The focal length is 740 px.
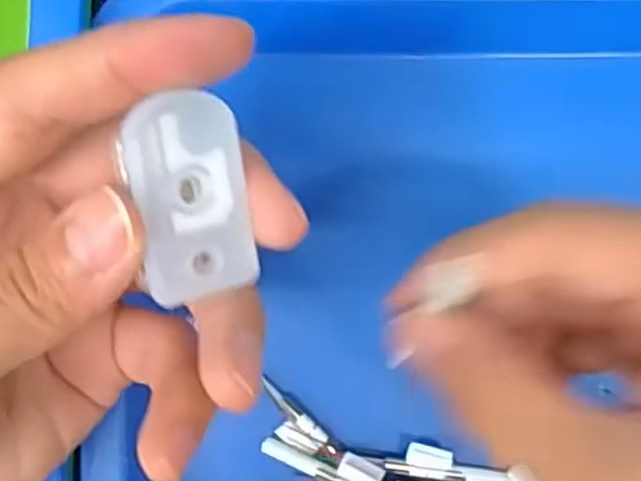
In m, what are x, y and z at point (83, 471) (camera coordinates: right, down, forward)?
(-0.073, 0.071, 0.227)

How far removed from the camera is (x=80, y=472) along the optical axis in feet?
0.74

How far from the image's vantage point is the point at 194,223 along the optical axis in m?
0.13

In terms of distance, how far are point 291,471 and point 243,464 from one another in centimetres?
1.8

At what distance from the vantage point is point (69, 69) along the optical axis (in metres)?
0.12

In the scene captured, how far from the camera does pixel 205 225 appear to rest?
0.437 ft

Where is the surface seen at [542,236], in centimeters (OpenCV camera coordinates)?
(4.4, -0.1, 15.1)

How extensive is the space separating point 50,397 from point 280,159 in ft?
0.38

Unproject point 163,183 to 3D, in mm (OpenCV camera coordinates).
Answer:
(-28, -10, 128)

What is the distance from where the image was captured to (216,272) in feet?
0.45

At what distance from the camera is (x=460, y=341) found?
15.7cm

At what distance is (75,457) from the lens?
0.748ft

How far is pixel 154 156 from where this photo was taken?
126mm

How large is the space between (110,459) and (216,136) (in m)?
0.14

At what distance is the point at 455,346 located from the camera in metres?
0.16
